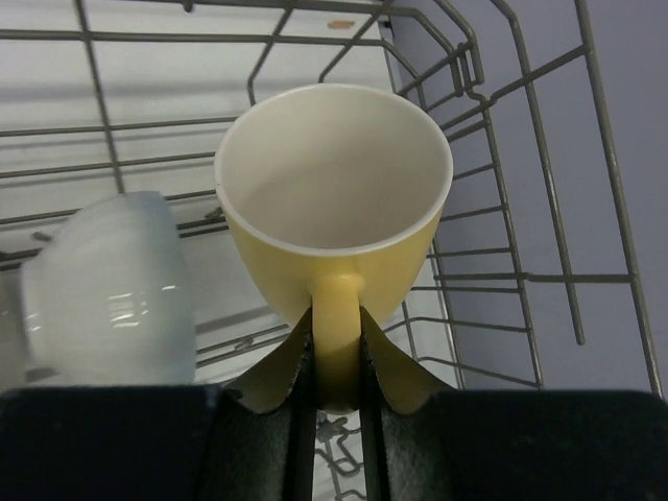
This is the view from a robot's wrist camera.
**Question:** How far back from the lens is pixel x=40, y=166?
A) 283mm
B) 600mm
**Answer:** A

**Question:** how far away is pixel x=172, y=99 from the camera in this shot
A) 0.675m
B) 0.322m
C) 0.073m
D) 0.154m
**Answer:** B

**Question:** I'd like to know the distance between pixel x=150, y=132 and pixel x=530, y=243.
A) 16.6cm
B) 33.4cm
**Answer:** B

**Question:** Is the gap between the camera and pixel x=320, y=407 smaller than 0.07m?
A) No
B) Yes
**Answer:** A

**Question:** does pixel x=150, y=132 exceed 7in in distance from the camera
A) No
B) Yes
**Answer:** B

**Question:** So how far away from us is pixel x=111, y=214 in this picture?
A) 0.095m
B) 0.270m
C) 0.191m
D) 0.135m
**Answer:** C

